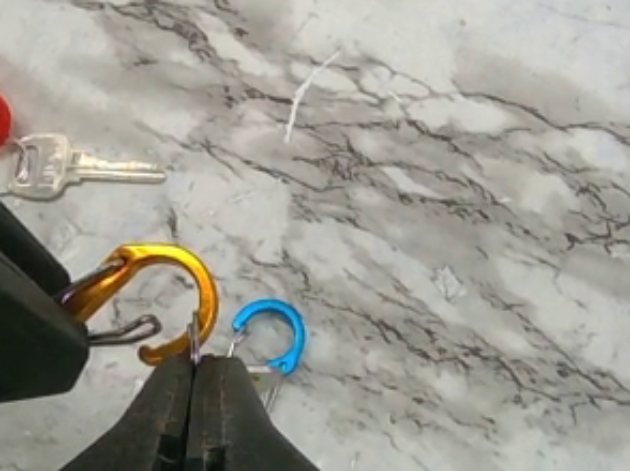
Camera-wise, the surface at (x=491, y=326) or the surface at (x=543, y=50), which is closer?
surface at (x=491, y=326)

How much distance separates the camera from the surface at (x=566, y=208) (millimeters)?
282

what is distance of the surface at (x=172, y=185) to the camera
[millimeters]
279

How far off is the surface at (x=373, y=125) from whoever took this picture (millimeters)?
292

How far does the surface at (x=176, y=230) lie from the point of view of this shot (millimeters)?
273

